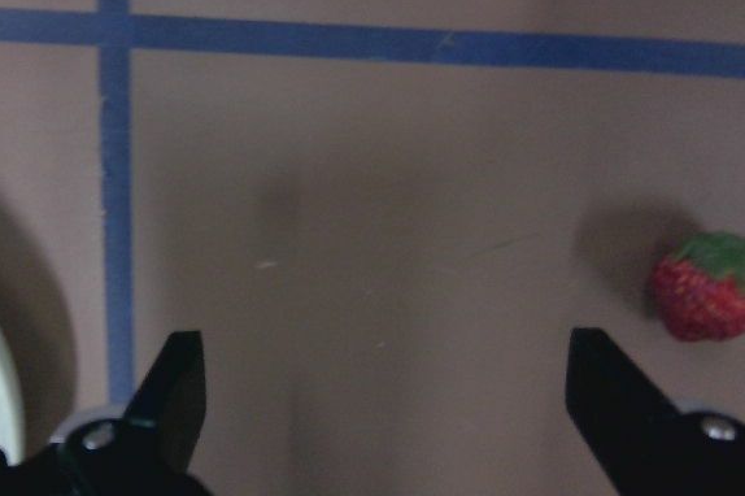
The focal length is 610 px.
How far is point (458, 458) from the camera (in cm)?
22.7
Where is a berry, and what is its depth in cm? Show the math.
Position in the image: (698, 290)
Edge pixels: (696, 234), (696, 340)
Size in pixels = 340 − 234 = 106 px
Actual size ≈ 3.3 cm
Depth = focal length × actual size ÷ size in pixels = 610 × 3.3 ÷ 106 = 19.0 cm
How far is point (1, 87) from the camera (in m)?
0.19
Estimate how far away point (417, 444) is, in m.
0.23
